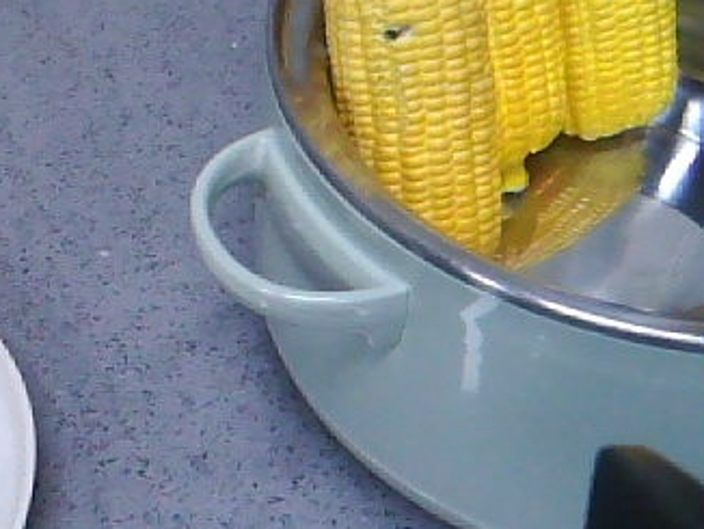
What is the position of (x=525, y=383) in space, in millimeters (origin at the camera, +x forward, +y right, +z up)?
(277, 44, -30)

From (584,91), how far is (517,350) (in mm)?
152

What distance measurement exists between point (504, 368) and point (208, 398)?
0.152 metres

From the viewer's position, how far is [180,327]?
0.417 metres

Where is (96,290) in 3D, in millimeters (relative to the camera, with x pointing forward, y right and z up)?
(428, -104, -11)

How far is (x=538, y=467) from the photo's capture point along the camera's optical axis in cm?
29.6

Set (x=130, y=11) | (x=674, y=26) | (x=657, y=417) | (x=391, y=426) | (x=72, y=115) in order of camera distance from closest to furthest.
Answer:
1. (x=657, y=417)
2. (x=391, y=426)
3. (x=674, y=26)
4. (x=72, y=115)
5. (x=130, y=11)

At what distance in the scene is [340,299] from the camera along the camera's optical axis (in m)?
0.274

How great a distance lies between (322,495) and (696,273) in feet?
0.536

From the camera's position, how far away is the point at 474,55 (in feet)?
1.056

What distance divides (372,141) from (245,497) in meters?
0.132

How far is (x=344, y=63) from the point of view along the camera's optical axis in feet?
1.062

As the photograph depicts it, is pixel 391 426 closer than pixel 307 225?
No

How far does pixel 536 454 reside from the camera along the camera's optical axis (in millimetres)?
293

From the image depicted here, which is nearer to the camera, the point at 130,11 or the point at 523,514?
the point at 523,514

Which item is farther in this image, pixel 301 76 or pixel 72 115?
pixel 72 115

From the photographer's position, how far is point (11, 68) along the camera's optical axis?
51.8 cm

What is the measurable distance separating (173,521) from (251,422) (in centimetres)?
4.7

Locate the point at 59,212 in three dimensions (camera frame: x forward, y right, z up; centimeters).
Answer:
(45.5, -12.7, 2.3)

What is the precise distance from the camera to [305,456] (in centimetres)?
38.1

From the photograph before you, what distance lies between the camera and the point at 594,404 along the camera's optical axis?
27.4cm

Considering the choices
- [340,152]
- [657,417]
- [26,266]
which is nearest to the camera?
[657,417]

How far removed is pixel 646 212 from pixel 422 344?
0.174m
